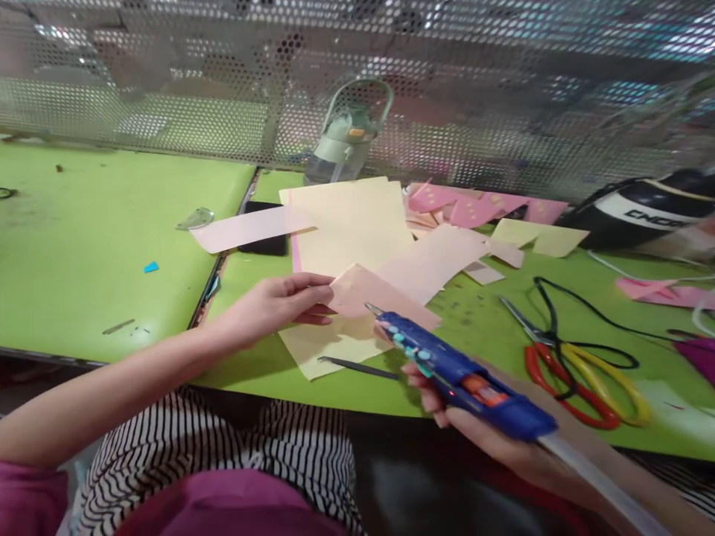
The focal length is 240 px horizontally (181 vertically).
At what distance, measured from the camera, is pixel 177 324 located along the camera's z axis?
216 millimetres

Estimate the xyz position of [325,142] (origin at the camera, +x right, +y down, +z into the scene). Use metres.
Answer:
(-0.055, -0.305, 0.448)

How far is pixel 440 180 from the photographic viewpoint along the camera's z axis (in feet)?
2.285

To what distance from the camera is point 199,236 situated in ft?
1.013

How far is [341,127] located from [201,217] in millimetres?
315

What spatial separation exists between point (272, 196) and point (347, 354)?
15.56 inches

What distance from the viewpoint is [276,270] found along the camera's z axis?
0.331 metres

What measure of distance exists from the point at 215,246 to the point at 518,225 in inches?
21.27

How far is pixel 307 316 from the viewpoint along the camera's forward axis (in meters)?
0.250

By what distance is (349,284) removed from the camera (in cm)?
25.7

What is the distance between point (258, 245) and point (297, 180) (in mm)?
282

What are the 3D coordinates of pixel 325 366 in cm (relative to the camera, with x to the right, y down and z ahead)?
(-3.4, 14.2, 26.8)

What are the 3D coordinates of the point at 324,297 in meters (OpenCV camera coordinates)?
(-0.031, 0.039, 0.241)

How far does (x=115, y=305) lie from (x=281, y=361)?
0.701 ft

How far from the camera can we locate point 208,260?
291 millimetres

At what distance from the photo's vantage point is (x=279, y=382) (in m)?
0.236

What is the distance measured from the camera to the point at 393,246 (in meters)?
0.458

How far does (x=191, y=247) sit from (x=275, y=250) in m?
0.130

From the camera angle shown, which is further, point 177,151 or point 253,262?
point 177,151
